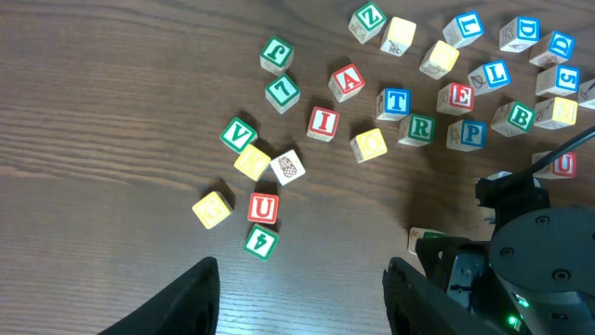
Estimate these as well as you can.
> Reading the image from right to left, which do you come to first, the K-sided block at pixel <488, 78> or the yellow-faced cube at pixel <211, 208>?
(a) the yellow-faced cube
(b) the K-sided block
b
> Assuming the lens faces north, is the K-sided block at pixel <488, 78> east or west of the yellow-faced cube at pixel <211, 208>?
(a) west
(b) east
b
